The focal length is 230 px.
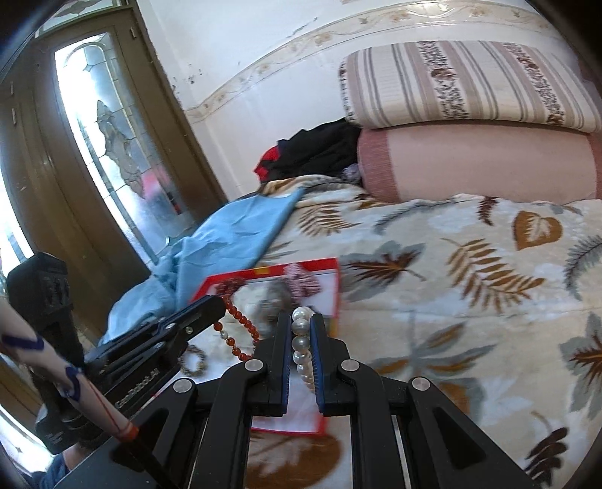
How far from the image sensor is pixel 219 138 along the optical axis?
43.00 inches

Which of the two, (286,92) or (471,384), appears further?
(286,92)

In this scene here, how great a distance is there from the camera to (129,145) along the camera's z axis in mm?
775

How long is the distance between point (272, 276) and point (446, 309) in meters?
0.285

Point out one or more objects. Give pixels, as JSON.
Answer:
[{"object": "pearl bracelet", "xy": [301, 342]}]

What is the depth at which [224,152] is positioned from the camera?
1.152 metres

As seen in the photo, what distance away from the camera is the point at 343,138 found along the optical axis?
0.646 meters

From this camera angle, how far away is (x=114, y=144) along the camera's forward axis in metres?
0.713

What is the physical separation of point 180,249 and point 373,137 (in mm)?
700

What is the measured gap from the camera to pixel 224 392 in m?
0.061

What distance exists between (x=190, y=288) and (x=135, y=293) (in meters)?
0.234

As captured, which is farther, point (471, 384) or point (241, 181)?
point (241, 181)

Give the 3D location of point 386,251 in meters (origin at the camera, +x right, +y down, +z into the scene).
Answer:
(0.153, -0.015, 0.374)

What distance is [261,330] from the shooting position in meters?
0.242

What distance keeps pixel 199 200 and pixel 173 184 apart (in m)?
0.175

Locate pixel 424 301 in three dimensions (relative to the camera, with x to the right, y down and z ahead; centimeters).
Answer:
(16.5, 5.4, 26.5)

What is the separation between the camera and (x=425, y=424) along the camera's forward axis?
45mm

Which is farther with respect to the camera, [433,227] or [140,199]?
[140,199]
